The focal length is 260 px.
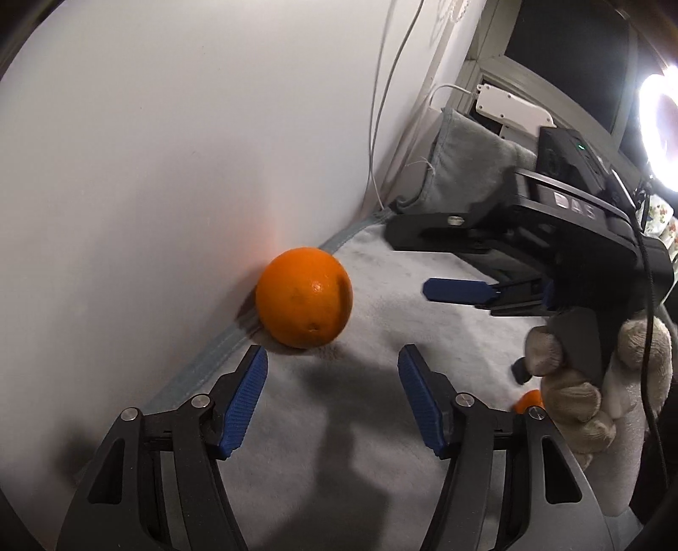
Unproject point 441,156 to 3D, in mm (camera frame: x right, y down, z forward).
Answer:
(143, -165, 296)

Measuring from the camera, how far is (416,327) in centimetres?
21.8

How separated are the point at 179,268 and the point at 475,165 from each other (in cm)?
36.2

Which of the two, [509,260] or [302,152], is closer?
[302,152]

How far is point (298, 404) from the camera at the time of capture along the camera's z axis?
137mm

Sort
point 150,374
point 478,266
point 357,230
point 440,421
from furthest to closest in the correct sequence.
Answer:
1. point 478,266
2. point 357,230
3. point 150,374
4. point 440,421

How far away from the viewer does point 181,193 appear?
0.087 m

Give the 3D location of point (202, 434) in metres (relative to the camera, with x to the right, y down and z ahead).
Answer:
(-0.039, 0.045, 0.060)

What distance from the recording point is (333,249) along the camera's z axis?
26.8 cm

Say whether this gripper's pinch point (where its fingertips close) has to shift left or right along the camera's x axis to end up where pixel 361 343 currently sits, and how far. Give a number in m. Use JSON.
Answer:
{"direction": "right", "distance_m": 0.020}

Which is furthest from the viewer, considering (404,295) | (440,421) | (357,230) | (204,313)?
(357,230)

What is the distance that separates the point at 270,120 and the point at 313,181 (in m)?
0.078

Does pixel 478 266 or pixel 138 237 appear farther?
pixel 478 266

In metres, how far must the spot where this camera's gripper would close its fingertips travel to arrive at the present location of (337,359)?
0.045

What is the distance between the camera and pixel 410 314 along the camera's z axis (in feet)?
0.752

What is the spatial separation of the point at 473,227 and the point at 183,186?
12.5 cm

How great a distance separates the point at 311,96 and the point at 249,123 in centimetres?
4.8

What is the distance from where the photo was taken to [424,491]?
110 millimetres

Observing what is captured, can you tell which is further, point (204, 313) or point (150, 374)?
point (204, 313)

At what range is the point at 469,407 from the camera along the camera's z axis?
0.225 ft

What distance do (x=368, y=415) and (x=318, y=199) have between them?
0.167 meters

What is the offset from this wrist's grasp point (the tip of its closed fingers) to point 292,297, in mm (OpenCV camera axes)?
(-23, -26, 14)

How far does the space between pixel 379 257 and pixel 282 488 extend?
240 millimetres

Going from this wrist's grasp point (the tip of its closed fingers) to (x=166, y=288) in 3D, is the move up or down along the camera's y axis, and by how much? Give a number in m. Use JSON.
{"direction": "up", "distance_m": 0.031}

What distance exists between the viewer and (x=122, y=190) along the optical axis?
0.061m

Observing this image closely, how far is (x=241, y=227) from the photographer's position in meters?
0.136

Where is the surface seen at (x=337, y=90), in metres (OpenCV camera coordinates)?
(0.002, -0.123, 0.136)
